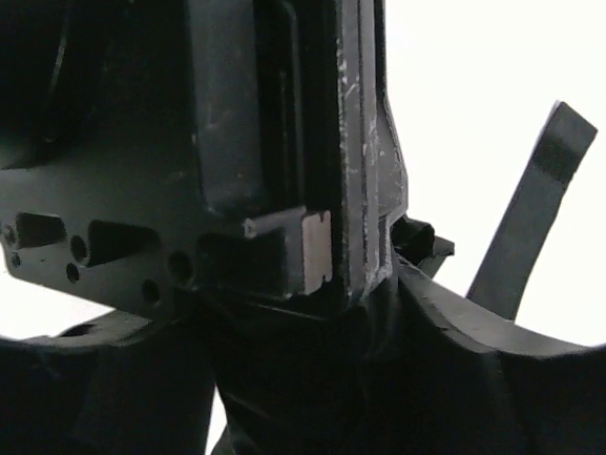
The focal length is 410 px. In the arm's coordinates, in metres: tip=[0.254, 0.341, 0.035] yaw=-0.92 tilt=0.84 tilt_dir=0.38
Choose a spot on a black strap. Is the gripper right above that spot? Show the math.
Black strap: at (566, 139)
Spot straight below the gripper: (302, 252)
Gap right in the picture ≈ 0.164 m
Gap up in the picture ≈ 0.045 m
Picture right, in the arm's axes = (cos(yaw), sin(yaw)) = (cos(-0.92), sin(-0.92)) = (0.606, -0.796)
Picture up, in the arm's axes = (-sin(yaw), cos(yaw)) = (0.796, 0.606)
Move = gap right * picture right + gap up * picture up = 0.164 * (0.606, -0.796) + 0.045 * (0.796, 0.606) = (0.135, -0.103) m
New position = tip + move = (0.254, 0.341) + (0.135, -0.103) = (0.389, 0.238) m
Length of the move = sqrt(0.135^2 + (-0.103)^2) = 0.170 m
Lined up (within 0.02 m)? 0.170 >= 0.02, so no
